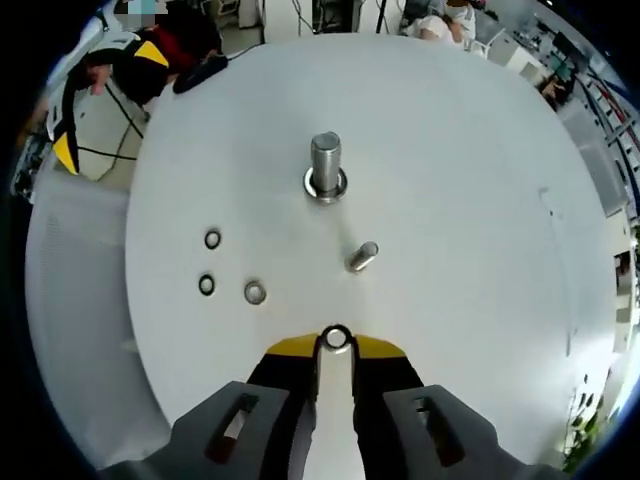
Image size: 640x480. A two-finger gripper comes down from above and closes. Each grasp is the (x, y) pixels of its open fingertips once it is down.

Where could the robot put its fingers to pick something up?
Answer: [[297, 170], [353, 170]]

